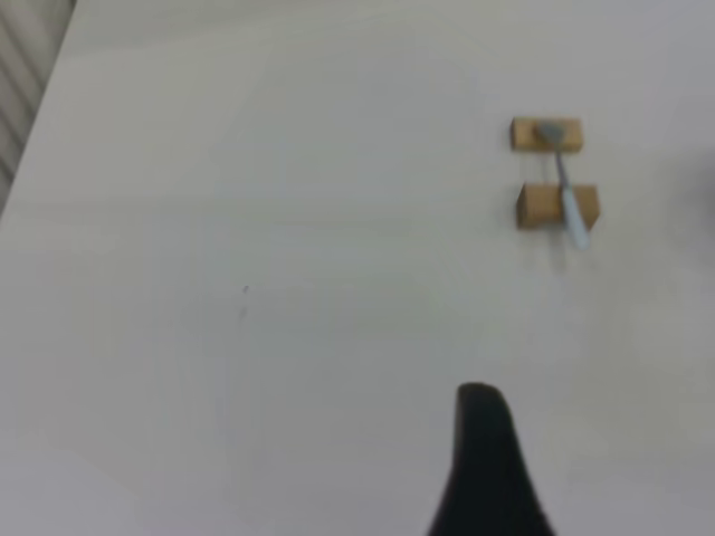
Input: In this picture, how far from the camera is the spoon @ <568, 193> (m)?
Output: about 0.55 m
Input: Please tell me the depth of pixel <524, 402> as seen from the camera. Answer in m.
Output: about 0.51 m
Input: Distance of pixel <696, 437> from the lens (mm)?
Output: about 496 mm
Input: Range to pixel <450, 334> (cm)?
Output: about 53 cm
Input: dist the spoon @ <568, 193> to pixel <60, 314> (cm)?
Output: about 41 cm
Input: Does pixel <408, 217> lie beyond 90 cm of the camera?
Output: no
